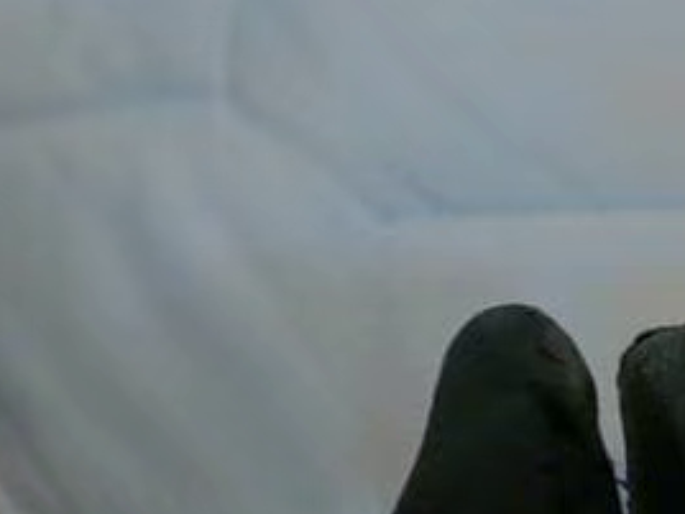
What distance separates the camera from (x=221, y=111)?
6.32 inches

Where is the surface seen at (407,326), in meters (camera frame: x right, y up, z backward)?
(0.009, -0.010, -0.143)

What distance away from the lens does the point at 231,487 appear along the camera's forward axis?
0.516 ft

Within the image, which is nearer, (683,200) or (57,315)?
(683,200)

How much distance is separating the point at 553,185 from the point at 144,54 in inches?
2.71

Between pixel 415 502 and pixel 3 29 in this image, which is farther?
pixel 3 29

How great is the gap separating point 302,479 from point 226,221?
3.9cm

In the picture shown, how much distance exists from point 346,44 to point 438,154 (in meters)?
0.02

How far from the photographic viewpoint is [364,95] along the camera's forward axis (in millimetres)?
152

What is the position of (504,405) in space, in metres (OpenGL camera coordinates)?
(0.012, -0.011, -0.076)

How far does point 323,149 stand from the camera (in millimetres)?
152

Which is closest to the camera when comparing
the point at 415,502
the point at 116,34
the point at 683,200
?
the point at 415,502

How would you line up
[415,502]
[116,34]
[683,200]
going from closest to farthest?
1. [415,502]
2. [683,200]
3. [116,34]

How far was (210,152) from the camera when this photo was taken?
16.0cm

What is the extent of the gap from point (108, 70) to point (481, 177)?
0.06 m

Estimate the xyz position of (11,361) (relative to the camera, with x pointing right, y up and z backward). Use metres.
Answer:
(-0.053, -0.017, -0.182)

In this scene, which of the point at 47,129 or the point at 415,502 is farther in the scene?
the point at 47,129

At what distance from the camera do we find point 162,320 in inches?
6.41

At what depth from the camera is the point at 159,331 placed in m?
0.16

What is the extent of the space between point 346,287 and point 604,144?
4.1cm

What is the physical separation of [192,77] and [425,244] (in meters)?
0.05

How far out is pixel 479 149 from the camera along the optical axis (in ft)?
0.47

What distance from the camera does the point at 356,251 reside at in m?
0.15
